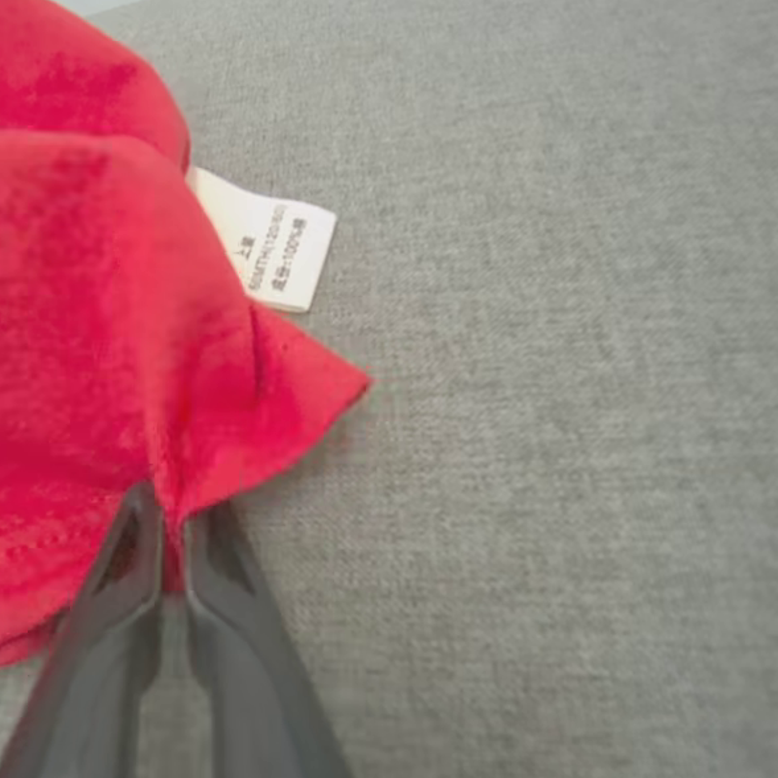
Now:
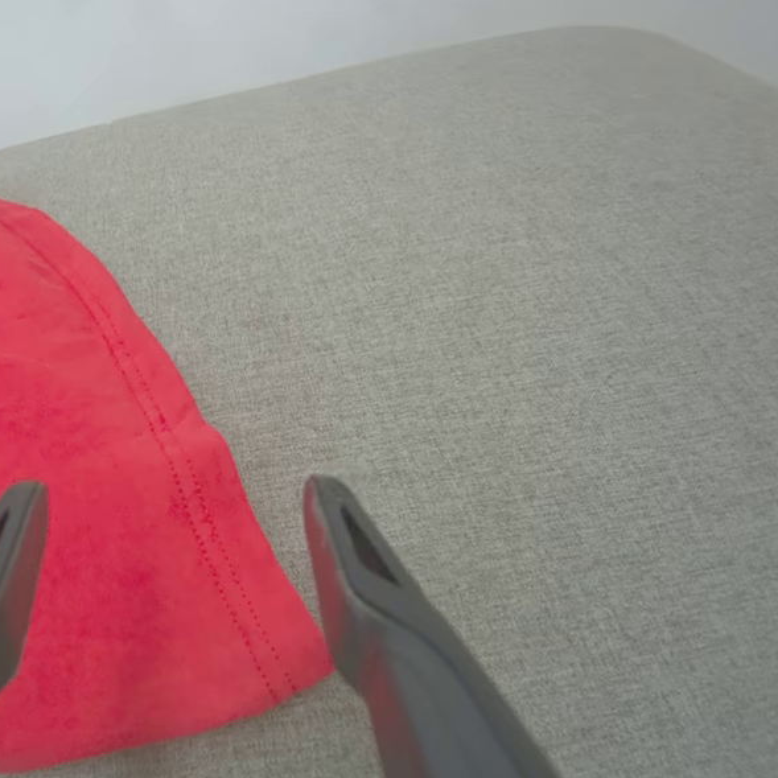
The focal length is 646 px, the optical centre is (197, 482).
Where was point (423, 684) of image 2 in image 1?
on the gripper
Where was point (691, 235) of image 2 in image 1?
out of view
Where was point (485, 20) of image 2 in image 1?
out of view
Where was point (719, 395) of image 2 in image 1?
out of view
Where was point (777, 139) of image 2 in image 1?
out of view
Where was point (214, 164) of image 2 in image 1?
out of view
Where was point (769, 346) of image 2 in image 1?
out of view
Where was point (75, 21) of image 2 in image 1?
out of view
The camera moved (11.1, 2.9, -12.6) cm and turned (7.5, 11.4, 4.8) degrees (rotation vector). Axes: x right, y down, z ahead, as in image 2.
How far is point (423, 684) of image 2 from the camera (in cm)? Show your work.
Match in image 1: it moves with the camera, so can't triangulate
Depth ≈ 7.2 cm
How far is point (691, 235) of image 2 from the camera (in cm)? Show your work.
Match in image 1: out of view, so can't triangulate
Depth ≈ 22.7 cm
